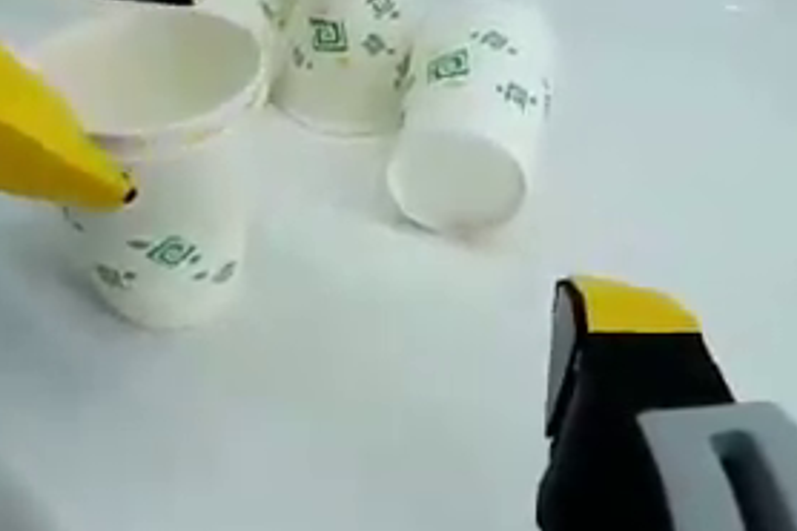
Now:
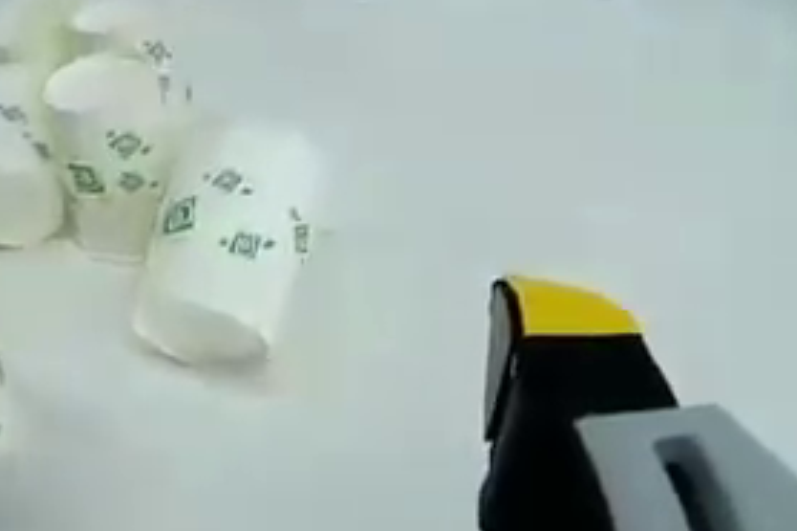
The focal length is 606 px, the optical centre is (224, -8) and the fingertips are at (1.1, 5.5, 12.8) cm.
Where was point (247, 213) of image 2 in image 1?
[515, 70]
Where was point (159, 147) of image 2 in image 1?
[403, 17]
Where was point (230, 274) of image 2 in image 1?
[505, 117]
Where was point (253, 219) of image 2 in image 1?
[520, 76]
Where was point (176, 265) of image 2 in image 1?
[451, 105]
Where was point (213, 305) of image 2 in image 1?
[494, 140]
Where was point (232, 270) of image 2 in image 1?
[506, 114]
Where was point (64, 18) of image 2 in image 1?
out of view
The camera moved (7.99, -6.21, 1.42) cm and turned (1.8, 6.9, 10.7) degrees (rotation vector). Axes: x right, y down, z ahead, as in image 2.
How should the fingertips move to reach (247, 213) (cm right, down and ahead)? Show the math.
Same point in image 1: (515, 70)
Lens distortion: too large to triangulate
Estimated depth: about 20.7 cm
Right of the camera: about 0.9 cm
Down from the camera: about 7.9 cm
From the fingertips = (right, down, depth) - fingertips = (0.9, 7.9, 20.7) - (1.1, 5.5, 12.8) = (-0.2, 2.4, 7.9) cm
Between the fingers? no
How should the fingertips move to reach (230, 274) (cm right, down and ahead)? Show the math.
Same point in image 1: (505, 117)
Lens distortion: too large to triangulate
Estimated depth: about 18.8 cm
Right of the camera: about 0.2 cm
Down from the camera: about 9.4 cm
From the fingertips = (right, down, depth) - fingertips = (0.2, 9.4, 18.8) - (1.1, 5.5, 12.8) = (-0.9, 3.9, 6.0) cm
Between the fingers? no
